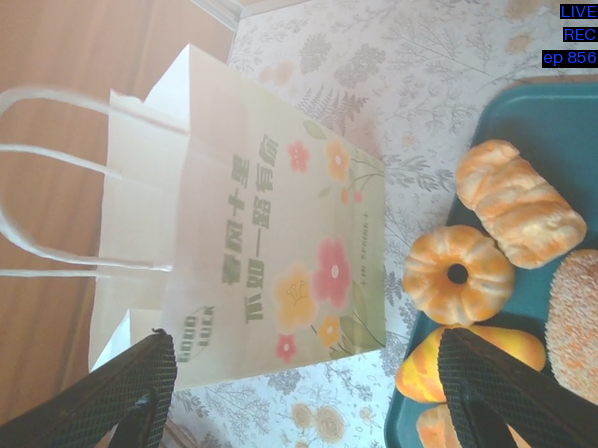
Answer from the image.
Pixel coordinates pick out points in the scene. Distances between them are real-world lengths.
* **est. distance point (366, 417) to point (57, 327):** 52.0 centimetres
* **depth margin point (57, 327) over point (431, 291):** 28.8 centimetres
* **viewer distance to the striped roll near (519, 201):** 28.3 centimetres
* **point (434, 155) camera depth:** 38.4 centimetres
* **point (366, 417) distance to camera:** 38.8 centimetres
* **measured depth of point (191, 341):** 20.7 centimetres
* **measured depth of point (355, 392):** 40.1 centimetres
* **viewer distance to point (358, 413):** 39.5 centimetres
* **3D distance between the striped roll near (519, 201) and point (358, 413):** 27.2 centimetres
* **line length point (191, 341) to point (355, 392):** 25.8 centimetres
